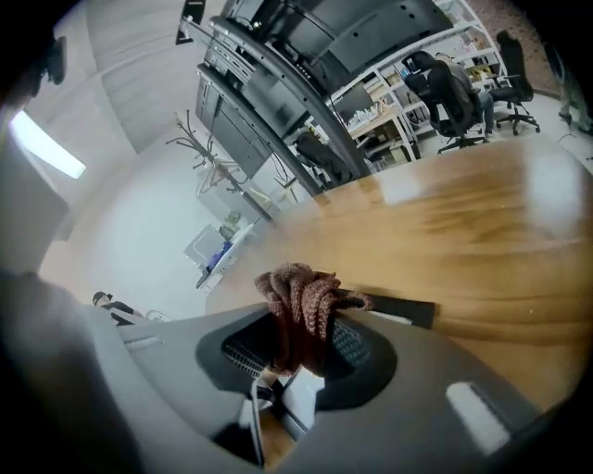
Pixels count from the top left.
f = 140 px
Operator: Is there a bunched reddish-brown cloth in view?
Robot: Yep
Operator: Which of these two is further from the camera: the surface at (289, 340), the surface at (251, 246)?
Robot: surface at (251, 246)
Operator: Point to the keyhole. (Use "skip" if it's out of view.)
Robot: skip
